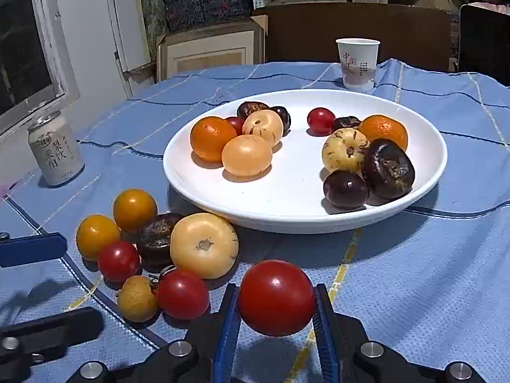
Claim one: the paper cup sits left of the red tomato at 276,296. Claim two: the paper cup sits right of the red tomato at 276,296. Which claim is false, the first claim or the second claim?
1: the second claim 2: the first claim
2
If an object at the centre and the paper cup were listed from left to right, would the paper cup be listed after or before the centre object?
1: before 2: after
2
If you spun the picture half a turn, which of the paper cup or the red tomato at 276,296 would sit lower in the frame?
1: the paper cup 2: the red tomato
1
